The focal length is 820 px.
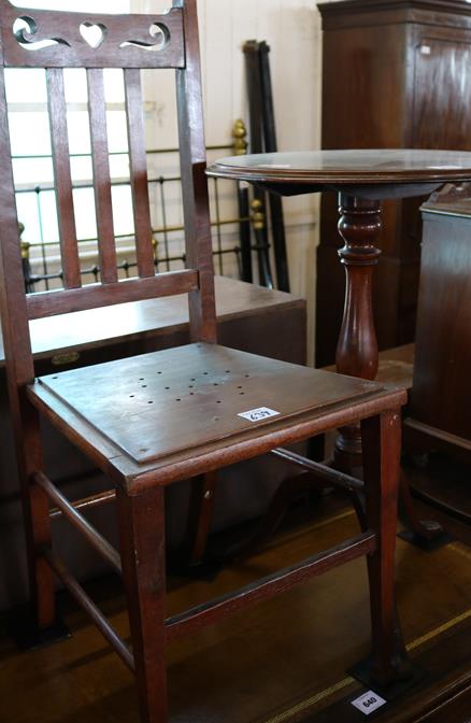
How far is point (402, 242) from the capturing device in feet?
10.9

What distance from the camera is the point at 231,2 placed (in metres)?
3.19

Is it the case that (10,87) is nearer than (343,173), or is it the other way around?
(343,173)

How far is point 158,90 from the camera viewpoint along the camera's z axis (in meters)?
3.04

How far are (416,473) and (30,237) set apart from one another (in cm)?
156

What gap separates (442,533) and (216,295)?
0.74 metres

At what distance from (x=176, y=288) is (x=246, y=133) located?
77.8 inches

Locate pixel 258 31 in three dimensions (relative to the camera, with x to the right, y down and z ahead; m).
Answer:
(0.09, -1.31, 3.30)

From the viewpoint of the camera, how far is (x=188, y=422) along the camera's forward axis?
114 centimetres

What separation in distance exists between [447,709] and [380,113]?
249 centimetres

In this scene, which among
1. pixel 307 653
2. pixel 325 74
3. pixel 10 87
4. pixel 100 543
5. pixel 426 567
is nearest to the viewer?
pixel 100 543

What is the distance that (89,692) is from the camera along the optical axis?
52.8 inches

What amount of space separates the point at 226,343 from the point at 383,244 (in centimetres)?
182

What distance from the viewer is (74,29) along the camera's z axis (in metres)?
1.35

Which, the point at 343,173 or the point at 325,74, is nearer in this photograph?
the point at 343,173

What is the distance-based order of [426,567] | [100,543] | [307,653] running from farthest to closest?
[426,567] → [307,653] → [100,543]

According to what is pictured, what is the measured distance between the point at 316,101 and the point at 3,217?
8.27ft

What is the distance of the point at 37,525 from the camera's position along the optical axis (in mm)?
1420

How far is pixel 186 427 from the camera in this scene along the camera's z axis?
1118 mm

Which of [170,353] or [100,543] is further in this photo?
[170,353]

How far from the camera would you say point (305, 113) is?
352cm

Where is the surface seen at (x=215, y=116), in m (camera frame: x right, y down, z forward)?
(-0.08, -0.97, 3.27)

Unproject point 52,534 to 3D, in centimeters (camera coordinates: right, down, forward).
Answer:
(-36, 33, 158)
